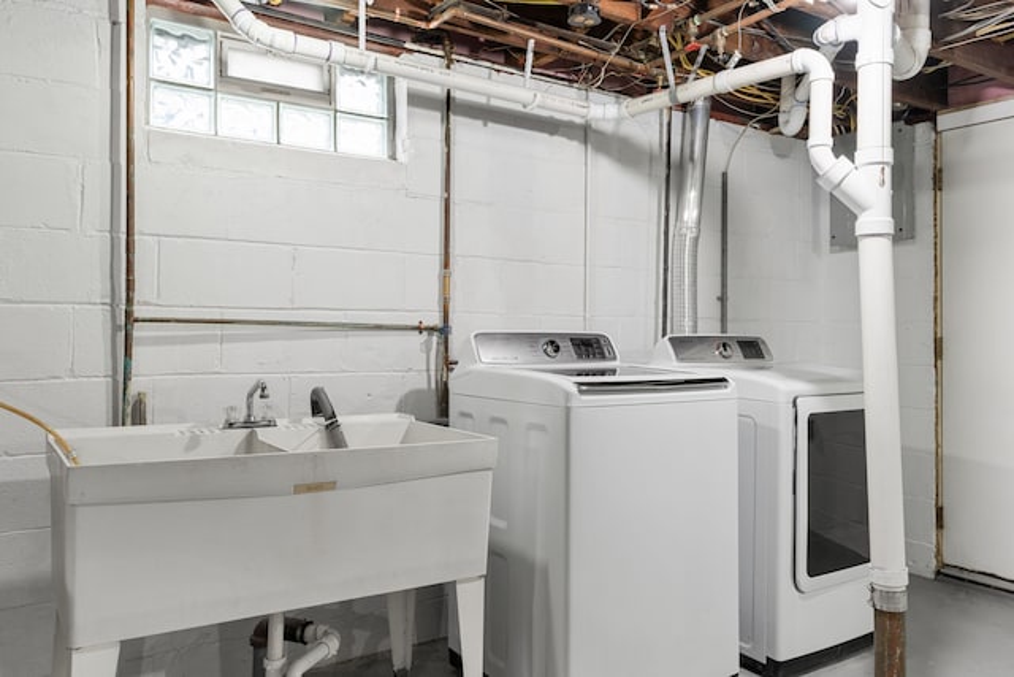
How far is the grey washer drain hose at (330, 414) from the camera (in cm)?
204.7
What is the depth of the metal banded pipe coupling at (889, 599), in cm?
219.7
